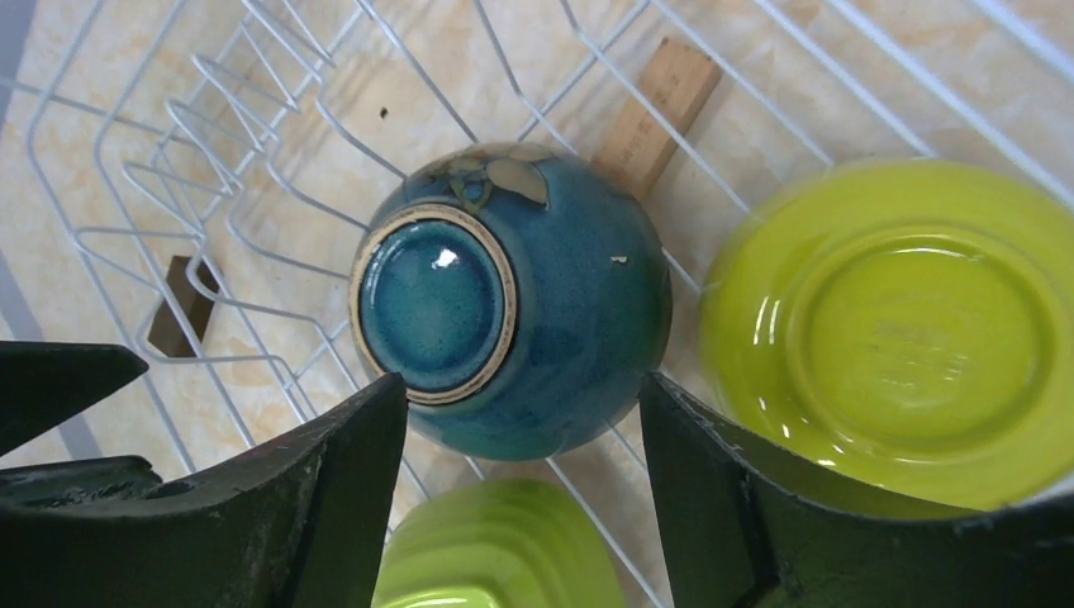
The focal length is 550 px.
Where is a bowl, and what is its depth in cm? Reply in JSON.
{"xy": [512, 284], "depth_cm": 15.6}
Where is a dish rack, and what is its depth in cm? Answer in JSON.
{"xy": [259, 110], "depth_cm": 32.3}
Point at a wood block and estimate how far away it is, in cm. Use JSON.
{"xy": [680, 75], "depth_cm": 21.2}
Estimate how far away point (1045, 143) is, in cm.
18.1
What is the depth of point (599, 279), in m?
0.168
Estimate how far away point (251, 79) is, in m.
0.325
